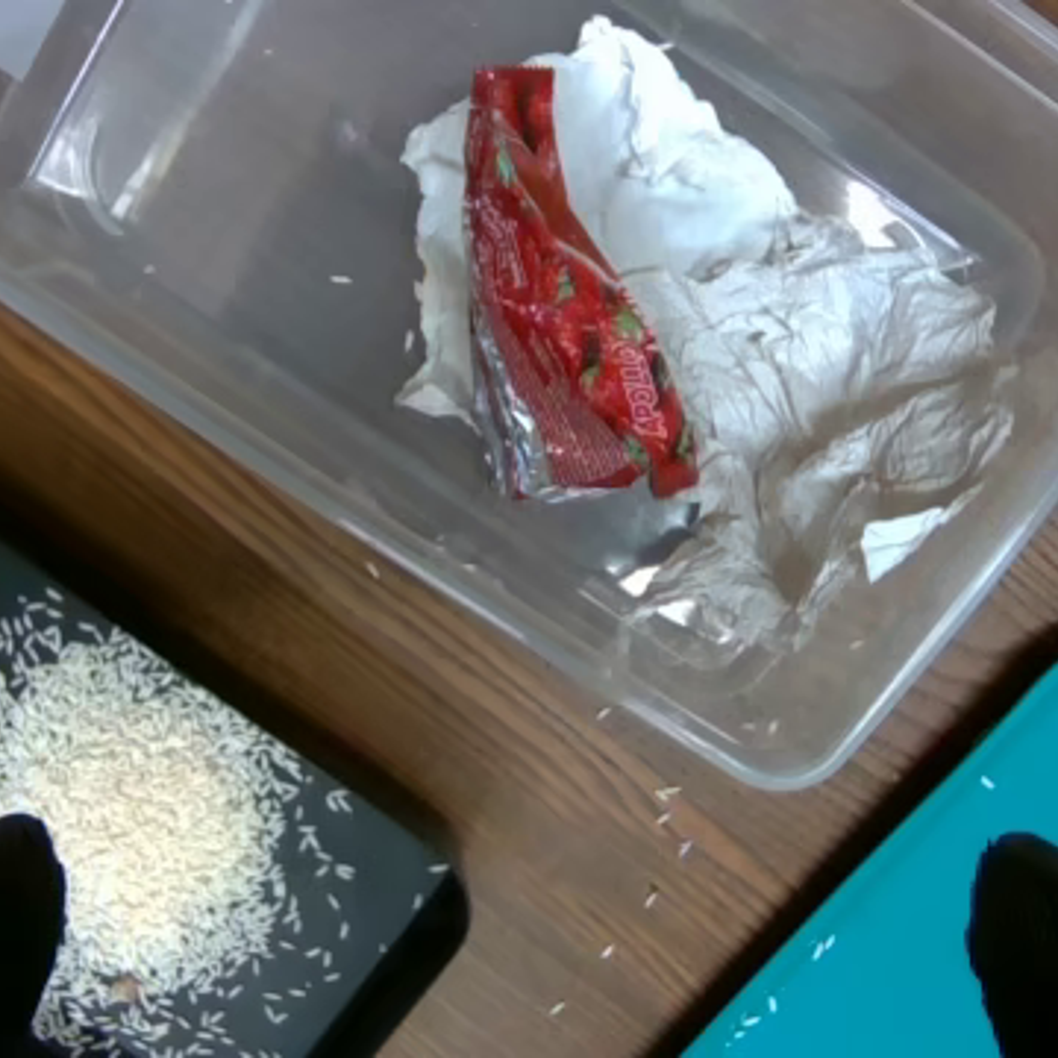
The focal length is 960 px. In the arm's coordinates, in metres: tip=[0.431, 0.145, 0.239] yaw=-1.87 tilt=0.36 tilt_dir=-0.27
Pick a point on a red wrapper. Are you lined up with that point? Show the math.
Red wrapper: pixel (580, 401)
Where the gripper would land: (524, 600)
Error right in the image ≈ 0.016 m
Error up in the image ≈ 0.054 m
Image right, in the arm's axes = (cos(yaw), sin(yaw)) = (cos(-1.87), sin(-1.87)) = (-0.295, -0.956)
Image up, in the arm's axes = (-sin(yaw), cos(yaw)) = (0.956, -0.295)
Move = error right × image right + error up × image up = 0.016 × (-0.295, -0.956) + 0.054 × (0.956, -0.295) = (0.047, -0.031) m
Goal = tip + move = (0.431, 0.145) + (0.047, -0.031) = (0.478, 0.114) m
Length of the move = √(0.047² + (-0.031)²) = 0.056 m
Lined up (within 0.02 m)? 0.056 ≥ 0.02, so no
